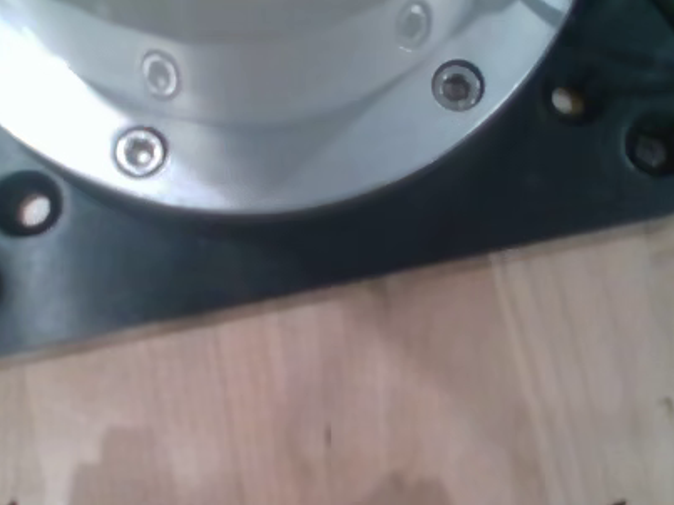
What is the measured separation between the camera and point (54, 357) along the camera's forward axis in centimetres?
17.7

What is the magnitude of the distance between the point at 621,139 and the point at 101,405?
10.1 centimetres

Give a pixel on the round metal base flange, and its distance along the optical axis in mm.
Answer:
(273, 168), 166 mm

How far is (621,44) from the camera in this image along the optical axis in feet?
0.588

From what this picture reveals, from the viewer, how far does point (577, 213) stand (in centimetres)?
17.5

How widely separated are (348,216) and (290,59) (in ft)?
0.124

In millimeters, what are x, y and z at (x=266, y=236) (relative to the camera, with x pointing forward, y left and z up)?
(174, 12, 3)

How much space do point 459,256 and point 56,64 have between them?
0.074 m

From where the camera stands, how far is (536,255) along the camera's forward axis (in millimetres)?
179

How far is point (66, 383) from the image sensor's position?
17.6 cm

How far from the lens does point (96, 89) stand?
16.8cm

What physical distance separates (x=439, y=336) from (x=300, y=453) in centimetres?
3.1

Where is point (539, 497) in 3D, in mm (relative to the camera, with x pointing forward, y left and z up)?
(173, -34, -42)

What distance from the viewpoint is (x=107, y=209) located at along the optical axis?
0.175 meters

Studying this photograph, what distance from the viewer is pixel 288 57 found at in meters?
0.145
